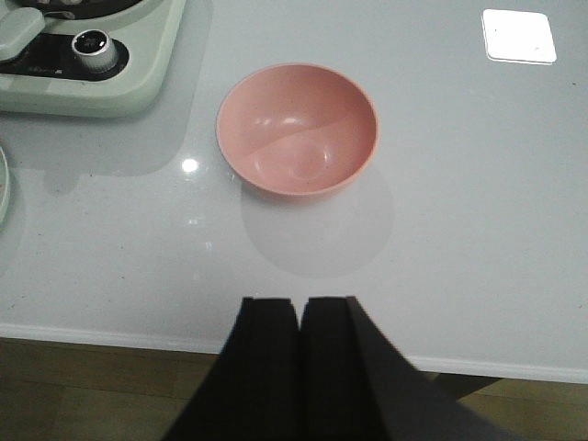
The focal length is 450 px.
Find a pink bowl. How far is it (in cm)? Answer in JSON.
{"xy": [297, 126], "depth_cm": 41.9}
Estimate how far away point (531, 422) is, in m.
0.987
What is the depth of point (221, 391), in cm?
7.8
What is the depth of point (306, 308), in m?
0.109
